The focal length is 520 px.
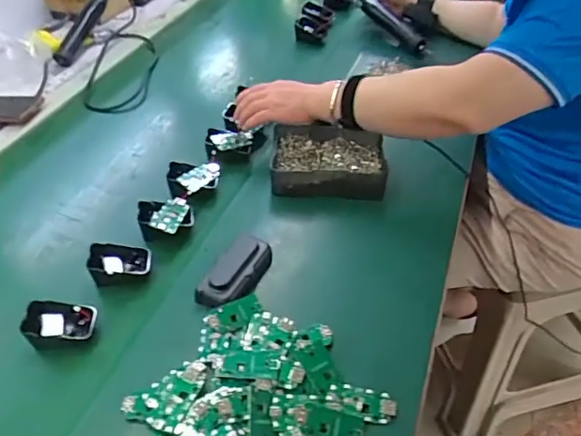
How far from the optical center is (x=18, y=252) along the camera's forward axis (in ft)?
2.85

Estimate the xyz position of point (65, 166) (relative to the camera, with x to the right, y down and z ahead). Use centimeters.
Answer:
(-38.6, -8.8, 89.4)

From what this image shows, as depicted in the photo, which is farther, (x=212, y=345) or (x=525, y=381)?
(x=525, y=381)

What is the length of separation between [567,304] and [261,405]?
71.5cm

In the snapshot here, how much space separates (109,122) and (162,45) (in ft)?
1.17

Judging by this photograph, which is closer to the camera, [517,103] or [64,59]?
[517,103]

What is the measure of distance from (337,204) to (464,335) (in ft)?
2.12

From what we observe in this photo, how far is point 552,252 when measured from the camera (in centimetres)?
85.1

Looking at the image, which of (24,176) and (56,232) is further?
(24,176)

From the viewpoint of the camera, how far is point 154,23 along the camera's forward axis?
3.993ft

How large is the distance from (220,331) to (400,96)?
1.191 ft

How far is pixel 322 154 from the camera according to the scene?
78.5 centimetres

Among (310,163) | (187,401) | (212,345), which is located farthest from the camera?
(310,163)

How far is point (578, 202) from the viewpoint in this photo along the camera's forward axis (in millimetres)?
835

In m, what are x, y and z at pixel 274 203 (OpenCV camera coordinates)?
(-0.023, -0.020, 0.730)

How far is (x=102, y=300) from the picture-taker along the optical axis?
1.998 ft

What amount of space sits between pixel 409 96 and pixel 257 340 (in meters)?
0.36

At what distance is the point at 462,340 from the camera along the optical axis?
121.1 cm

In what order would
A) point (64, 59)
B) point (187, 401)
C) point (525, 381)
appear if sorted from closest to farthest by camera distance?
point (187, 401), point (64, 59), point (525, 381)

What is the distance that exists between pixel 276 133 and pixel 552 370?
1061 mm

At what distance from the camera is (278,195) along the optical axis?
2.411ft

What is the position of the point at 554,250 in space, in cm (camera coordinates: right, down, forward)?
(42.9, 5.3, 84.9)

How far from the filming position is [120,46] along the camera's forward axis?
1107 millimetres
